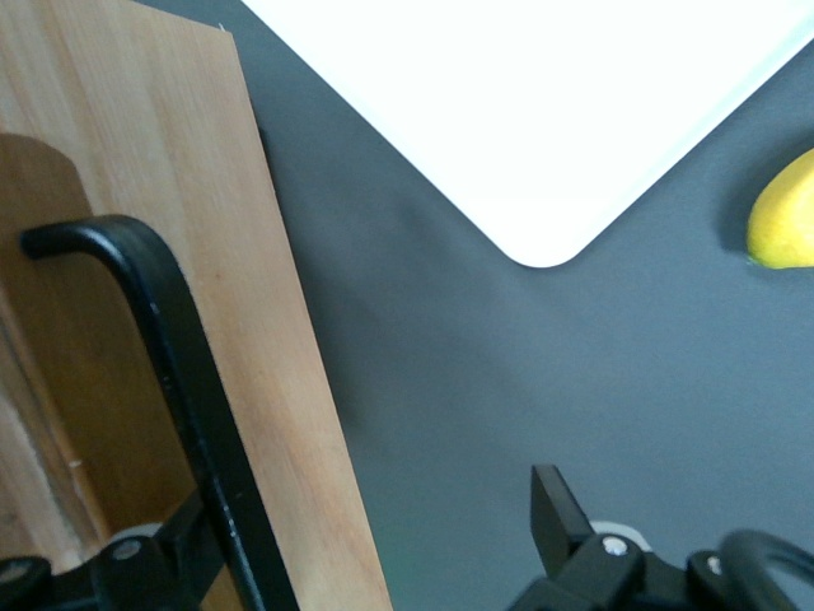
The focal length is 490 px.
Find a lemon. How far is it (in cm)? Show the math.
Location: (781, 219)
Opposite edges: (780, 172), (780, 267)
Size in pixels = 267 − 172 = 95 px
Physical size ≈ 5.4 cm
Distance = focal length × physical size ÷ size in pixels = 490 × 5.4 ÷ 95 = 27.9 cm
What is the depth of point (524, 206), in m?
0.34
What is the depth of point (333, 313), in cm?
42.2
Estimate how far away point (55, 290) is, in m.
0.12
